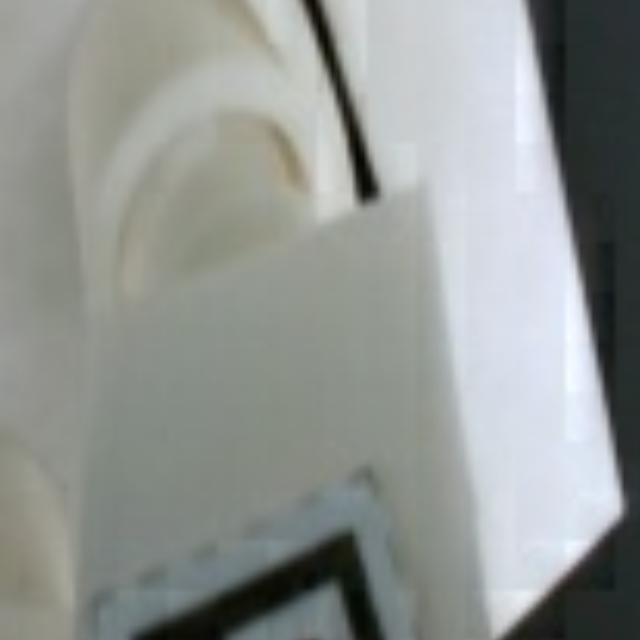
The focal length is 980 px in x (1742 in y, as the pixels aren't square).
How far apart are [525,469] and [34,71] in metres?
0.080

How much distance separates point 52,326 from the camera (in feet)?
0.470

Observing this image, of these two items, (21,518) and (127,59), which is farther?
(21,518)

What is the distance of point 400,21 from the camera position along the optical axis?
11.4 centimetres

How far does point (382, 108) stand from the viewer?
118 mm

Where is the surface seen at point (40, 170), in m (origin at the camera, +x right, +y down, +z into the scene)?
(-0.039, -0.012, 0.133)

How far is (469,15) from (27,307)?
67 millimetres

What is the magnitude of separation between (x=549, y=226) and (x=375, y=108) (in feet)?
0.096

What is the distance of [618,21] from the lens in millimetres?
163

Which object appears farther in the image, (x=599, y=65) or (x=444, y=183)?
(x=599, y=65)

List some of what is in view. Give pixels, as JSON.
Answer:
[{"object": "held leg", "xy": [301, 580]}]

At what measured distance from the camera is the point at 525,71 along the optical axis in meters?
0.122

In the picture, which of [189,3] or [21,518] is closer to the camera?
[189,3]

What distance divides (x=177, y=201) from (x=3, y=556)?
50 mm

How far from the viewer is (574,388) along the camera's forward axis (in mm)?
148

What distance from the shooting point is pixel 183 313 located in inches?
3.42

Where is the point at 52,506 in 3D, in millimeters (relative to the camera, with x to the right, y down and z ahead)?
(-42, 17, 151)

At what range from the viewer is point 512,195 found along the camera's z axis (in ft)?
0.426
